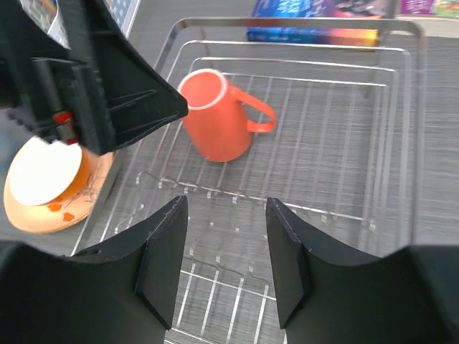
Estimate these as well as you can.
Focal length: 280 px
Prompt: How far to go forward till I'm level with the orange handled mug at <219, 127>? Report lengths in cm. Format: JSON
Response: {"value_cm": 16.1}

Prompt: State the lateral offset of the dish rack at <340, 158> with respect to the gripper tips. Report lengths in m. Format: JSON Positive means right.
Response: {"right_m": 0.149}

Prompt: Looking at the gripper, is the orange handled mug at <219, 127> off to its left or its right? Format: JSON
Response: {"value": "left"}

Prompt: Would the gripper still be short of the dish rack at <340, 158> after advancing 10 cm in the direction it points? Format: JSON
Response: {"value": true}

